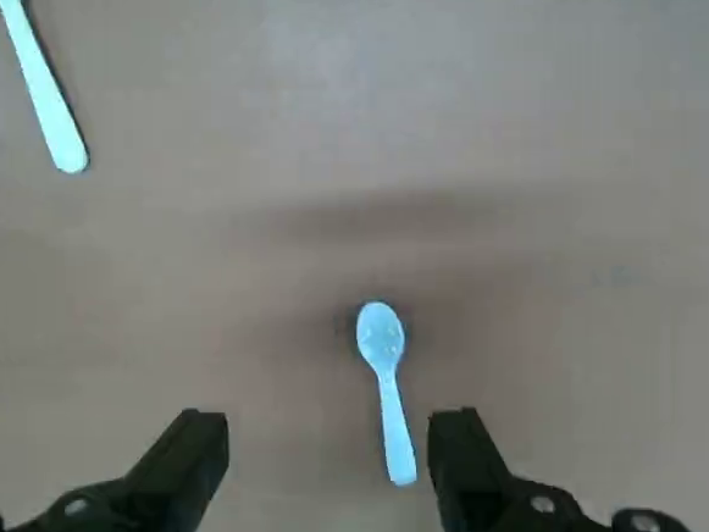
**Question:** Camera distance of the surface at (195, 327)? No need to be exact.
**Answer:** 34 cm

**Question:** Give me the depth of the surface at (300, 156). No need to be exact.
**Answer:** 31 cm

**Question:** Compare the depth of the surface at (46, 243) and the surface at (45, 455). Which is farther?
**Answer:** the surface at (45, 455)

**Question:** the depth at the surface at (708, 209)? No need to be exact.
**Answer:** 30 cm

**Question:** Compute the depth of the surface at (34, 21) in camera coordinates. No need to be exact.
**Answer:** 29 cm

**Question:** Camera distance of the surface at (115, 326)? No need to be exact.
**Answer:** 35 cm

